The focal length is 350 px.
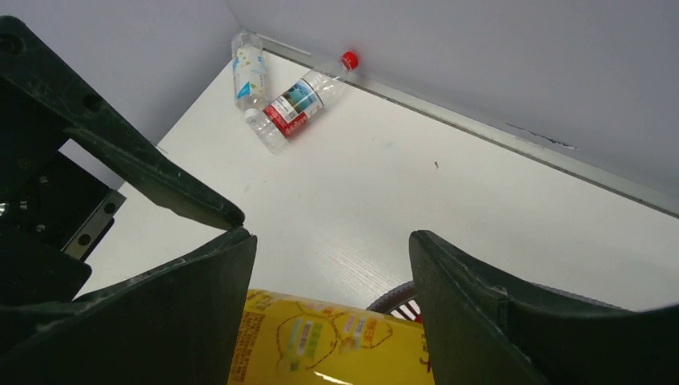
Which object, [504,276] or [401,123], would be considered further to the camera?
[401,123]

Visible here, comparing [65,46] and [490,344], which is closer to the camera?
[490,344]

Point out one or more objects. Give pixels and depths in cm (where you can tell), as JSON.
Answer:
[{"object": "red-labelled bottle", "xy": [300, 104], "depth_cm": 59.8}, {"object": "white-labelled bottle", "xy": [250, 68], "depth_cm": 66.2}, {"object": "yellow bottle", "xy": [336, 345]}]

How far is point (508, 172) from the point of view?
499 mm

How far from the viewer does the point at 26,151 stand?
0.148m

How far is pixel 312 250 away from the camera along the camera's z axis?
0.535 metres

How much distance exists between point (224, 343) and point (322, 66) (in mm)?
582

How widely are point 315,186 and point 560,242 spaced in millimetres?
360

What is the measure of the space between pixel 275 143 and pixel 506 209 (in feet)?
1.301

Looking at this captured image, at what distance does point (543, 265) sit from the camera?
0.437m

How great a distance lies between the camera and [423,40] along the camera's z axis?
1.621ft

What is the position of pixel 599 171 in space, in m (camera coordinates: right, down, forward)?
(0.360, -0.027, 0.469)

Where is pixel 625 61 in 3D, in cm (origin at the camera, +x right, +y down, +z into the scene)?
(29.2, -13.1, 34.5)

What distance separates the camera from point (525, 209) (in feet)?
1.542

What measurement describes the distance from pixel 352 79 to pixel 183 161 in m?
0.373

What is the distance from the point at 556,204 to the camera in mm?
462

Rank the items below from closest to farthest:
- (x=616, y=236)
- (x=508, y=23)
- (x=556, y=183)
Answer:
1. (x=508, y=23)
2. (x=616, y=236)
3. (x=556, y=183)

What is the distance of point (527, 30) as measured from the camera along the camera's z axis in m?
0.382
